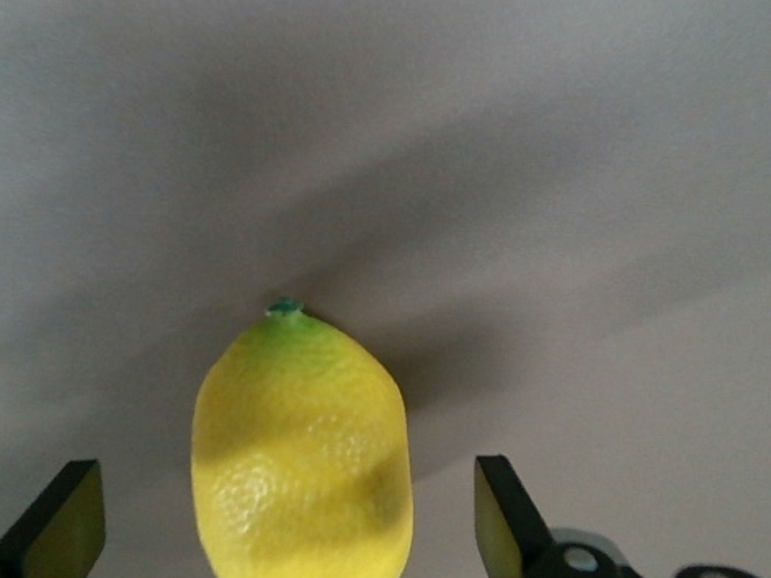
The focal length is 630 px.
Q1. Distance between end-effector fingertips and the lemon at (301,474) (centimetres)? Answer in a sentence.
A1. The fingertips are 1.2 cm from the lemon at (301,474).

